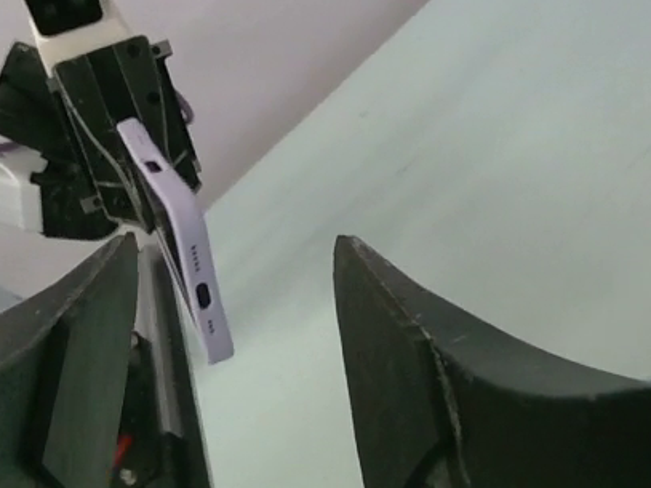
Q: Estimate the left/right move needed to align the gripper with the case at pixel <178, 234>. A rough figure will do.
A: 21 millimeters left
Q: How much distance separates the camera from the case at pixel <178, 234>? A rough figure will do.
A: 223 millimeters
